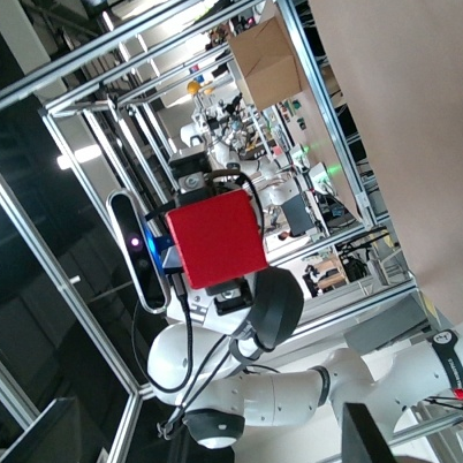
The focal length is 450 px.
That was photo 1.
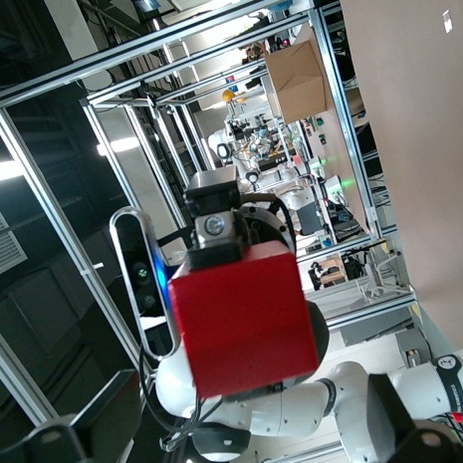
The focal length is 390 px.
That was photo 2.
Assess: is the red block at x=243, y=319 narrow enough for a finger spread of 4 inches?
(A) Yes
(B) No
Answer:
(A) Yes
